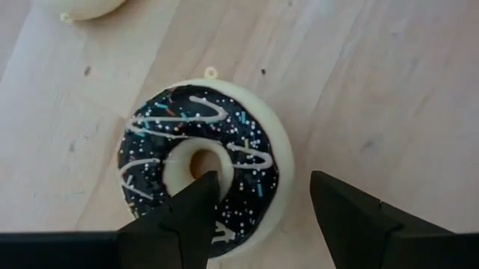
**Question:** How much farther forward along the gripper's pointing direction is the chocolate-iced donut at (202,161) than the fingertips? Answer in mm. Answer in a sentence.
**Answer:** Depth-wise, along the approach, the chocolate-iced donut at (202,161) lies in front of the fingers by 8 millimetres.

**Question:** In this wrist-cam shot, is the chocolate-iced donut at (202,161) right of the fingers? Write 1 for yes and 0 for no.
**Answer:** 0

